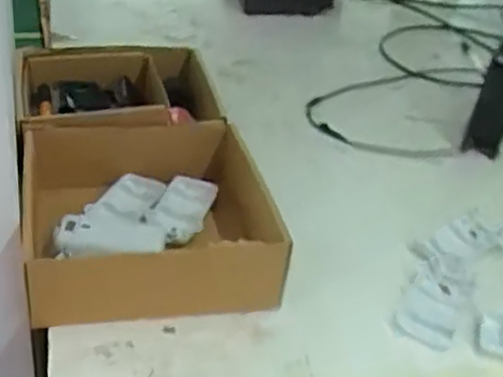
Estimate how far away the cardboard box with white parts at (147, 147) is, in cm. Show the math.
Endpoints: (156, 47), (156, 318)
True size ≈ 26.9 cm
Size in pixels = 318 − 47 = 271 px
Focal length ≈ 710 px
Distance from the camera = focal length × true size / size in pixels = 710 × 26.9 / 271 = 70.5 cm
